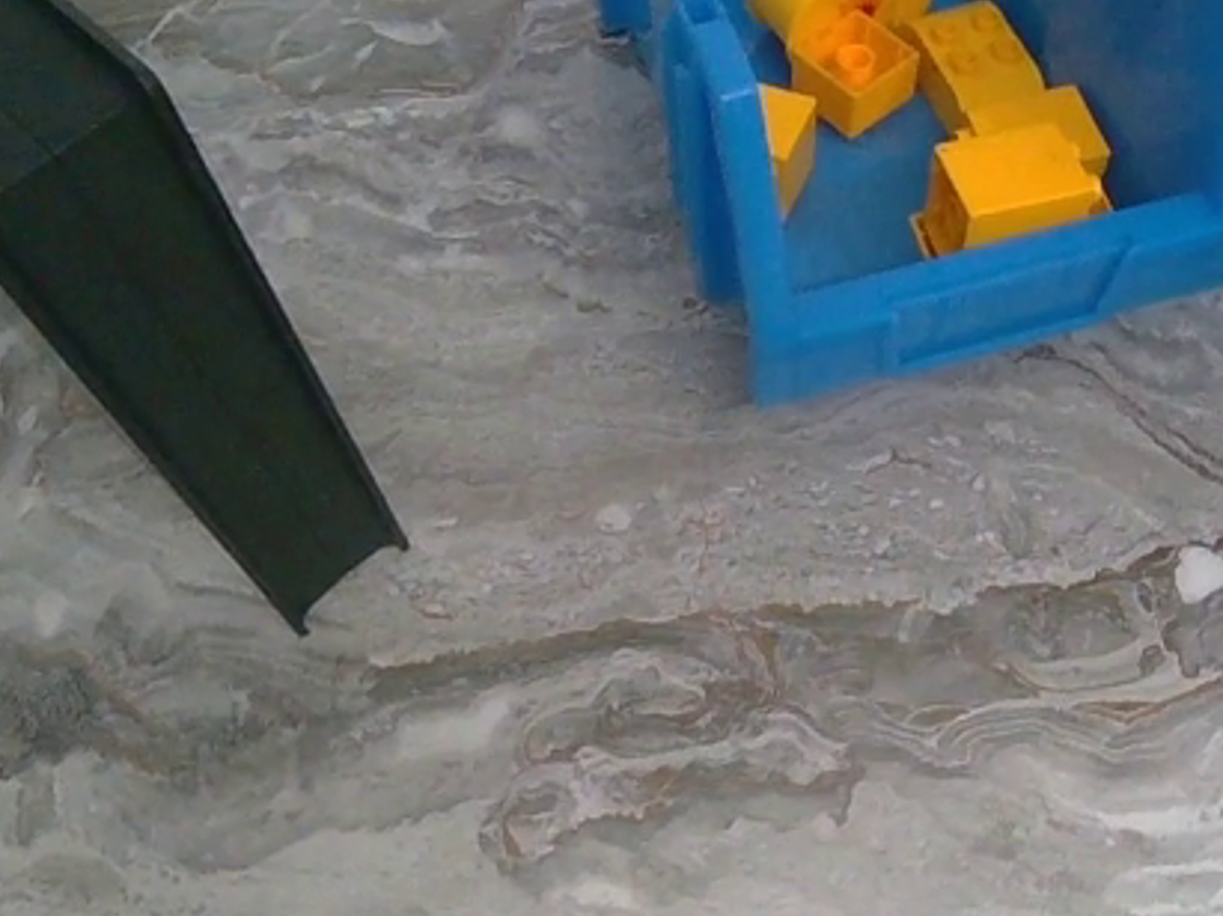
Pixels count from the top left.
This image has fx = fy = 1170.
The yellow-orange lego at <1013, 182> and the small yellow-orange plastic toy brick at <974, 55>: which one is nearer to the camera? Answer: The yellow-orange lego
How much length does the yellow-orange lego at <1013, 182> have? Answer: 1.8 inches
Measure the small yellow-orange plastic toy brick at <974, 55> to the yellow-orange lego at <1013, 182>, straight line. Answer: 3.8 inches
